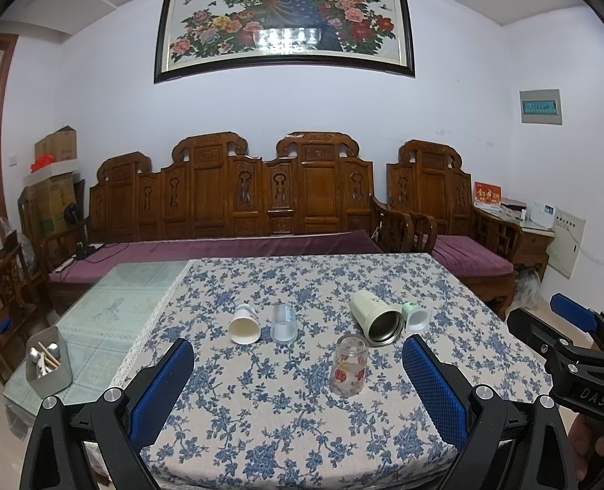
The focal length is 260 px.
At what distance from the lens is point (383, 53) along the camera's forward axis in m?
1.375

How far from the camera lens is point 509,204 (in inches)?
61.75

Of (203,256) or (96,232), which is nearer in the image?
(203,256)

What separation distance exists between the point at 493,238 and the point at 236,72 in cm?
200.2

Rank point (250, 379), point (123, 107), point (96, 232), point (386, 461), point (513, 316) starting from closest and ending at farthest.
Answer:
point (513, 316), point (386, 461), point (250, 379), point (123, 107), point (96, 232)

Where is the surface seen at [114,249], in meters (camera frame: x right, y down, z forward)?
(-1.250, 0.005, 1.414)

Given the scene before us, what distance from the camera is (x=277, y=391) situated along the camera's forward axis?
0.414 metres

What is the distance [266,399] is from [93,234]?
78.63 inches

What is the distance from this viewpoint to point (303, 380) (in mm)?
439

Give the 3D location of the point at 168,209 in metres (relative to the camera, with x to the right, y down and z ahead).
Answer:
(-0.902, -0.257, 1.585)

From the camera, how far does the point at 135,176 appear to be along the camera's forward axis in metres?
1.535

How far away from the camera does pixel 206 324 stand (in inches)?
23.46

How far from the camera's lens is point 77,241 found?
1382 mm

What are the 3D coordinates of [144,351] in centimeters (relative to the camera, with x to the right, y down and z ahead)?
(-36.3, 23.8, 47.9)

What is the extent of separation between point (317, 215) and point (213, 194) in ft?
2.230

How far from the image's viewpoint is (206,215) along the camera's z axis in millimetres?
1602

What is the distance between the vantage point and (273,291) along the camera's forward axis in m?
0.753

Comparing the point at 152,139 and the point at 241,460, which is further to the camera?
the point at 152,139

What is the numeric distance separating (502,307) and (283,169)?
1.625m

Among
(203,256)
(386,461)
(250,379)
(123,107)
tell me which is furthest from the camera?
(123,107)

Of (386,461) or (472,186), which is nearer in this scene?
(386,461)

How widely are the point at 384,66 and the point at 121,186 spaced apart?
80.19 inches

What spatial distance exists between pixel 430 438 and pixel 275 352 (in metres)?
0.356
